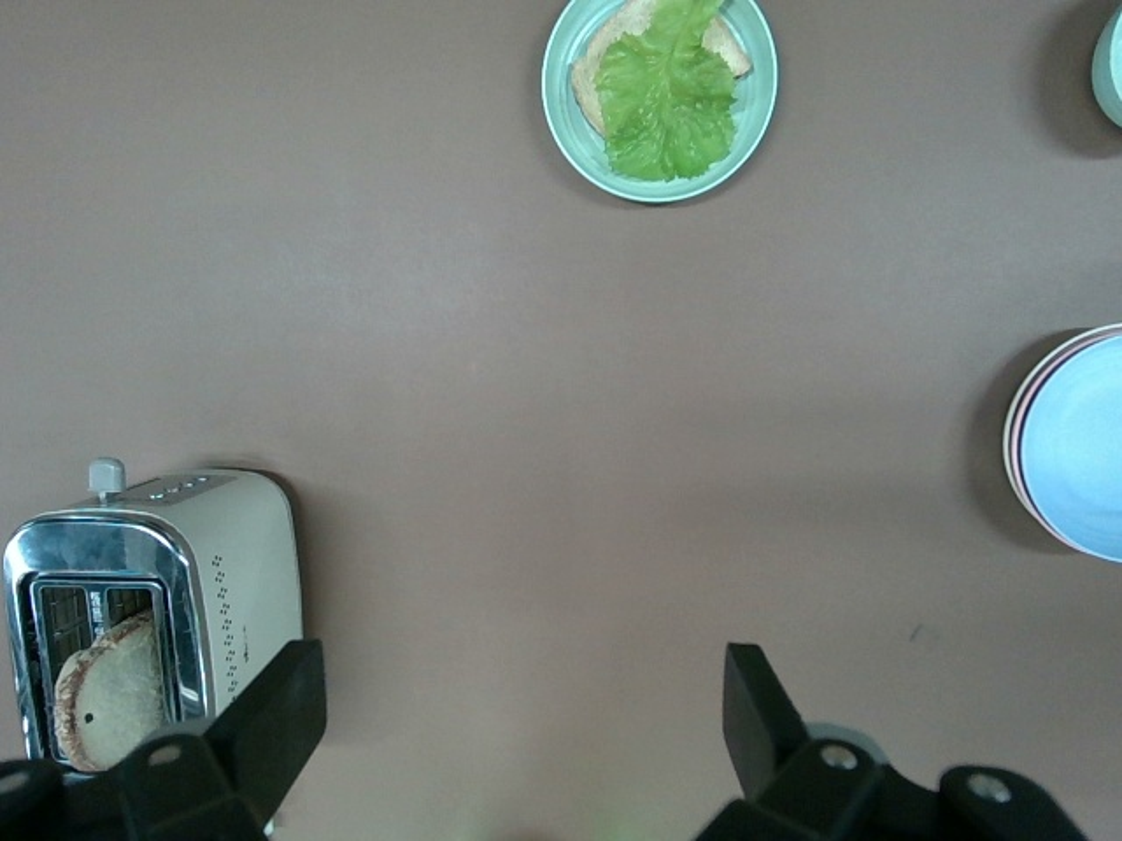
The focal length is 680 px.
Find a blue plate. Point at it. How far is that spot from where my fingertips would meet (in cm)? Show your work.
Where the fingertips would meet: at (523, 684), depth ≈ 16.4 cm
Blue plate: at (1079, 447), depth ≈ 60.1 cm
Ahead = object depth - fingertip depth = 60.1 - 16.4 = 43.7 cm
Right of the fingertips ≈ 46.8 cm
Down from the fingertips ≈ -4.5 cm
Distance = √(ahead² + right² + down²) = √(43.7² + 46.8² + (-4.5)²) = 64.2 cm
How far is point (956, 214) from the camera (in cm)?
59.5
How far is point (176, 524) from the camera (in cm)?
51.5
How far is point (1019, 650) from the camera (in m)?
0.651
